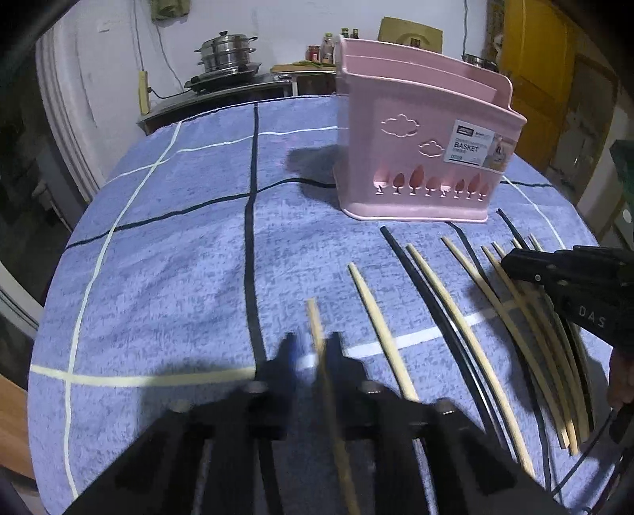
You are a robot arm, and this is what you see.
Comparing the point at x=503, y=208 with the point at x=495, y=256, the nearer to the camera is the point at x=495, y=256.
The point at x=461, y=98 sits 10.0 cm from the camera.
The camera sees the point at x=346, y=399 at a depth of 7.4 cm.
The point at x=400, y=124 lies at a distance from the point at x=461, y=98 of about 4.8 cm.
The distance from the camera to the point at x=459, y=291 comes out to 14.1 cm.
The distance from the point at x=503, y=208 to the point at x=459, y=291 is 14.6 cm.
